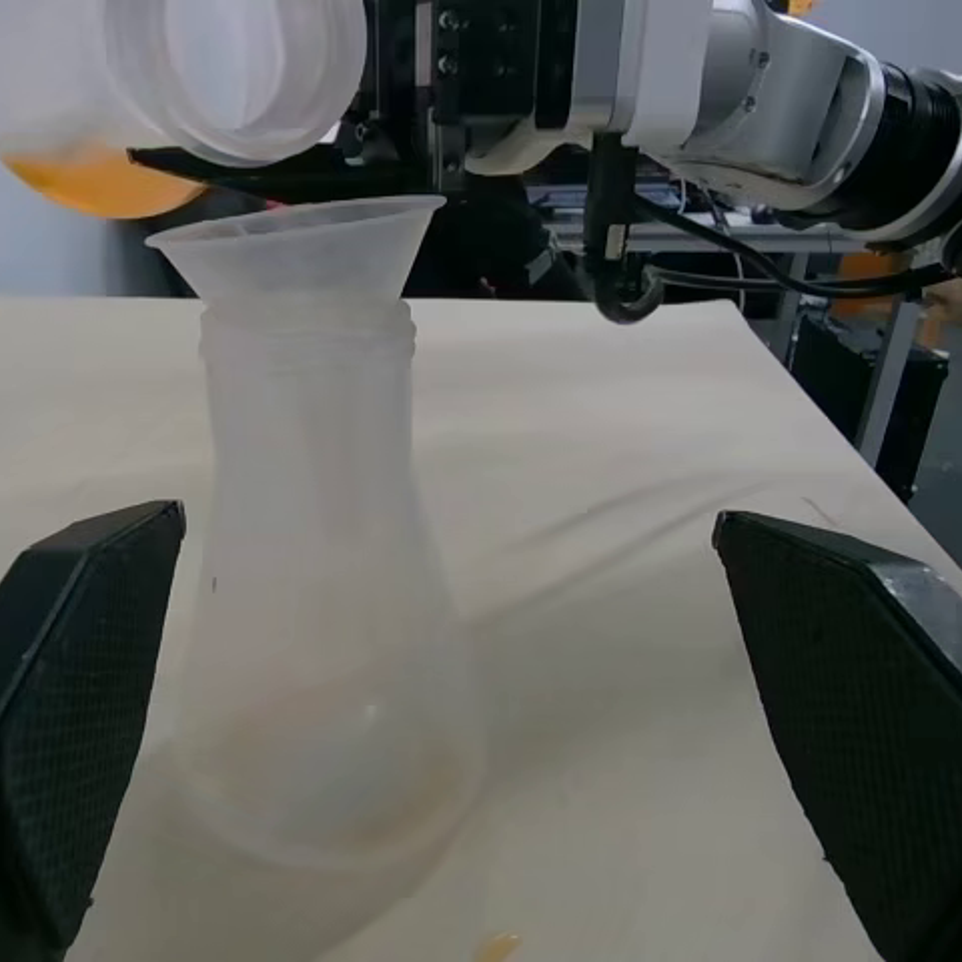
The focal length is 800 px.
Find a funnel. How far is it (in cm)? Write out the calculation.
Pixel: (317, 235)
Opposite edges: (165, 253), (417, 248)
Size in pixels = sqrt((417 - 165)^2 + (253 - 248)^2) = 252 px
Real size ≈ 4.9 cm
Depth = focal length * real size / size in pixels = 800 * 4.9 / 252 = 15.6 cm
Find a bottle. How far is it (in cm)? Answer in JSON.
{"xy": [255, 101], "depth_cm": 16.4}
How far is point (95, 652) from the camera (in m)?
0.07
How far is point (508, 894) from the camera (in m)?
0.19
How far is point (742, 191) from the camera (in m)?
0.29
